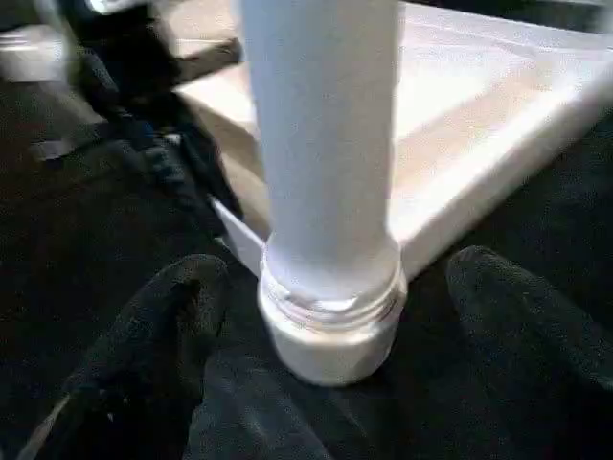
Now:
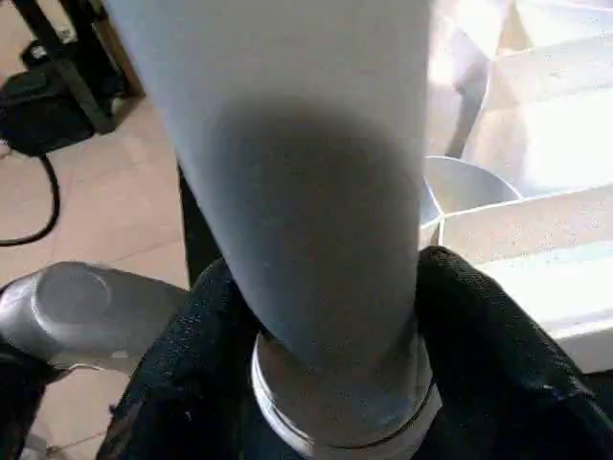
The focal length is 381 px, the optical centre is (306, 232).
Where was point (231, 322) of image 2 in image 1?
on the gripper
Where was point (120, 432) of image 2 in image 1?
on the gripper
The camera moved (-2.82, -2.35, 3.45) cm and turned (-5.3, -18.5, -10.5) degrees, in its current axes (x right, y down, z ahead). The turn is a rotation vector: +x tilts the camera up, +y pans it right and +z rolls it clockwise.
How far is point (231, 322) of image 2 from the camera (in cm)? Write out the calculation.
In image 1: it moves with the camera, so can't triangulate
Estimated depth ≈ 7.9 cm
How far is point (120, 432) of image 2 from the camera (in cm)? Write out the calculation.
In image 1: it moves with the camera, so can't triangulate
Estimated depth ≈ 6.0 cm
